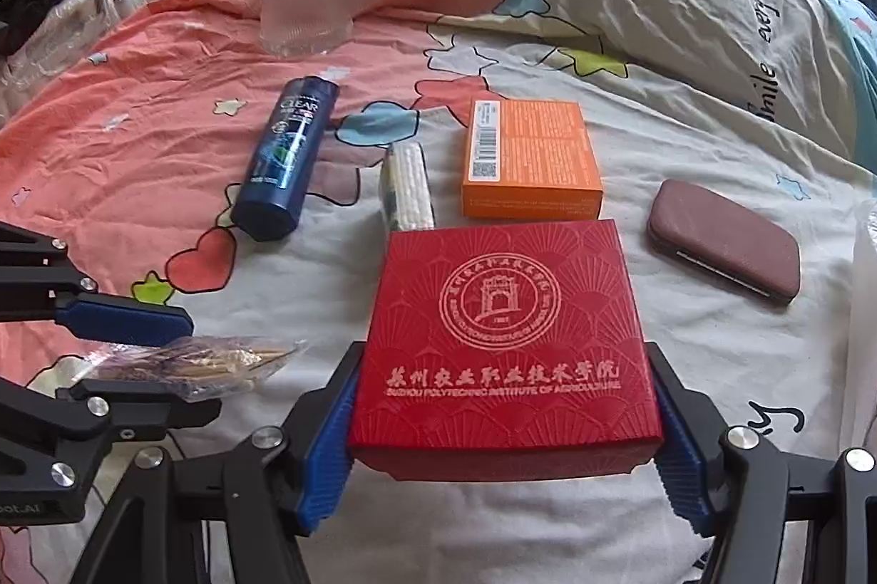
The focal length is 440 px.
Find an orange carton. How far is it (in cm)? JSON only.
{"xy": [528, 165], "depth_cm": 23.9}
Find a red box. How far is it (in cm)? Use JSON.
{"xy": [504, 364], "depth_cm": 9.6}
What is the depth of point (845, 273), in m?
0.239
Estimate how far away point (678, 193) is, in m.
0.258
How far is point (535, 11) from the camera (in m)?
0.398
